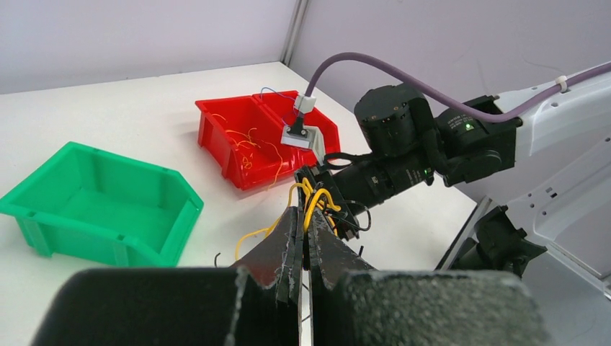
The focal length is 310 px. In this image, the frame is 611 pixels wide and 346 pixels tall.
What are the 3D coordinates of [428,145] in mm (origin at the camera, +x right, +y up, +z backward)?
(125, 32, -327)

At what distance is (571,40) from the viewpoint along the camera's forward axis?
0.59 metres

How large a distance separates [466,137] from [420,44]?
0.54 m

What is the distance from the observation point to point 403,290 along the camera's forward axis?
0.03m

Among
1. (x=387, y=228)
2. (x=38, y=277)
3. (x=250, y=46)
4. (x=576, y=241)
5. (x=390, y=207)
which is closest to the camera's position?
(x=38, y=277)

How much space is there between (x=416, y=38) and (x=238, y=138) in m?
0.50

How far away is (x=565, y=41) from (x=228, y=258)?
727 millimetres

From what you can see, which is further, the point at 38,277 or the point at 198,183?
the point at 198,183

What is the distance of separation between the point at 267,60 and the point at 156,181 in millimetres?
656

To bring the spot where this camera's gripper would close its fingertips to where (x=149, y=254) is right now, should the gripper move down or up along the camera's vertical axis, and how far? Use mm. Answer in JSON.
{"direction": "down", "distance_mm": 67}

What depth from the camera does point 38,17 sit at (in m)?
0.52

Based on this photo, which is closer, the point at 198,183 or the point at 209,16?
the point at 198,183

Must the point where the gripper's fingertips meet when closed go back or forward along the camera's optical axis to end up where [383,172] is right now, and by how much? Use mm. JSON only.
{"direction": "forward", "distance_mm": 202}

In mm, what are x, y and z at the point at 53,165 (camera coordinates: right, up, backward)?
(-302, 13, -364)

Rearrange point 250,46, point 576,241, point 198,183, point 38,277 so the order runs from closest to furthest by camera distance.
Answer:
point 38,277
point 198,183
point 576,241
point 250,46

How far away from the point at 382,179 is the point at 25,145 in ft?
1.73

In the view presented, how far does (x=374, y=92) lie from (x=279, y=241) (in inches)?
10.34

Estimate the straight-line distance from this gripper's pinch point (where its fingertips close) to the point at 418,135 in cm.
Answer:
22.0

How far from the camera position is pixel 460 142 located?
0.31m

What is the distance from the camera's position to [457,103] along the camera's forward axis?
0.31m

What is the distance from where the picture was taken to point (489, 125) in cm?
30.8

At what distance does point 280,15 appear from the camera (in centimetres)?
89.2

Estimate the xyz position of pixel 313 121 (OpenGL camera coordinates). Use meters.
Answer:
(0.009, 0.118, -0.670)

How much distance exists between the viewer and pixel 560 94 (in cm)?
30.1

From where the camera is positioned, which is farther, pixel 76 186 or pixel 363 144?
pixel 363 144

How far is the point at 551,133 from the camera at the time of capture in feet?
1.02

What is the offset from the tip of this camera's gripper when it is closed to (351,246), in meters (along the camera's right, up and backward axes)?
(0.072, -0.099, -0.375)
